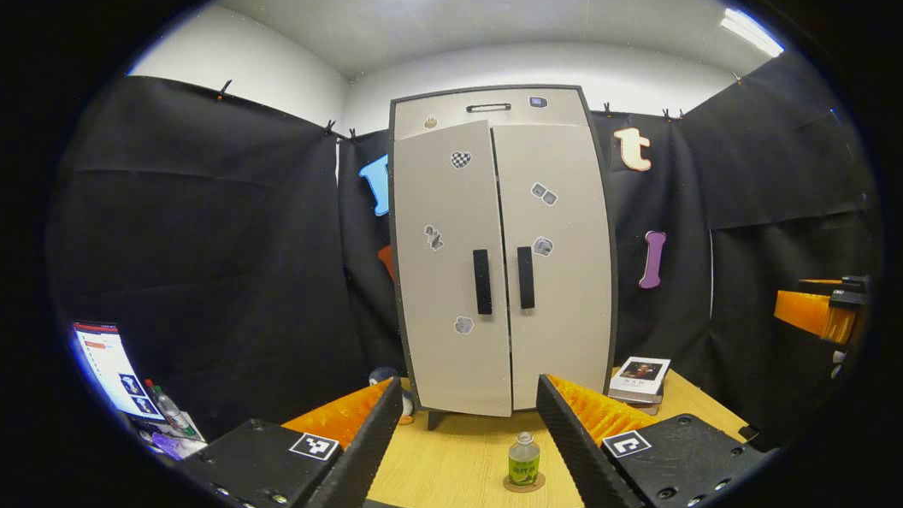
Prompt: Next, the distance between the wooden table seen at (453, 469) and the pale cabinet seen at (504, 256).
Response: Approx. 60.7 centimetres.

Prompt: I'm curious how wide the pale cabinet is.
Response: Approx. 48.4 centimetres.

